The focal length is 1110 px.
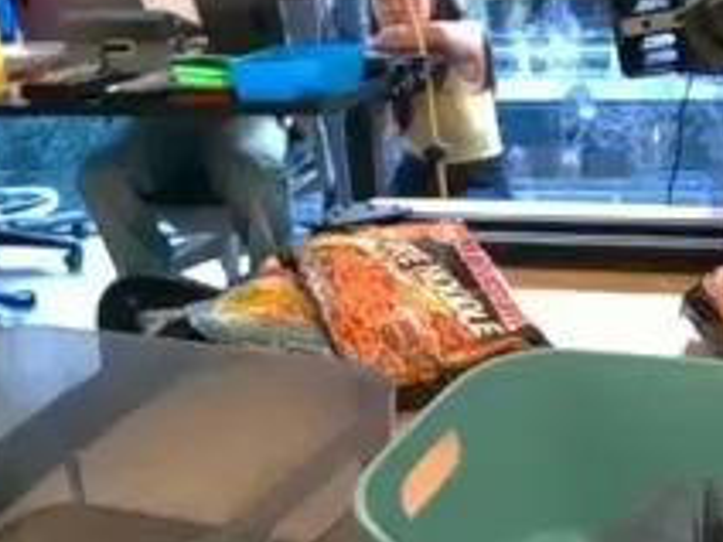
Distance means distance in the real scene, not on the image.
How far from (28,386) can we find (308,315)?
0.184 metres

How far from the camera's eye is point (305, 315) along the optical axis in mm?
652

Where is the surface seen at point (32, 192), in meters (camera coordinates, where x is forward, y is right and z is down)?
(4.130, -1.101, -0.263)

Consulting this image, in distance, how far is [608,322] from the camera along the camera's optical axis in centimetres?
66.3

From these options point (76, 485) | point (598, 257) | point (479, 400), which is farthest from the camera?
point (598, 257)

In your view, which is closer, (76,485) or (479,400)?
(479,400)

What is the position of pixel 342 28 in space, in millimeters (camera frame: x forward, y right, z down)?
(2427, -27, -512)

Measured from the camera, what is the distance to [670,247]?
2.440ft

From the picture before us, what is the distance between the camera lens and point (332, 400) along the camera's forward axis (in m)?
0.437

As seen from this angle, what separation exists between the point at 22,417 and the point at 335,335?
17.5cm

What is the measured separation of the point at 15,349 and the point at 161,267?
2.770 meters

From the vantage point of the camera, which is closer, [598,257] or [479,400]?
[479,400]

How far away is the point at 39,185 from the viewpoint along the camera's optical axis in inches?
162.13

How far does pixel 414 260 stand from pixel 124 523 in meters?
0.229

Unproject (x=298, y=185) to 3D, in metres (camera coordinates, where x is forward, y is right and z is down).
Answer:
(3.293, -0.163, -0.241)

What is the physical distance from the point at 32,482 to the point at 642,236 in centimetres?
44.6

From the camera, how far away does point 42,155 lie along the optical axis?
13.347 feet

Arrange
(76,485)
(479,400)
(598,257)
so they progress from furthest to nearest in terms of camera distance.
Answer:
(598,257) > (76,485) > (479,400)

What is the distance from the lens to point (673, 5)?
0.591m

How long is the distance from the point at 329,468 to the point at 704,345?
311 millimetres

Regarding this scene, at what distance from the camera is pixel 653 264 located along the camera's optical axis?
29.47 inches

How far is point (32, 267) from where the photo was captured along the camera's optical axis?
3.903m
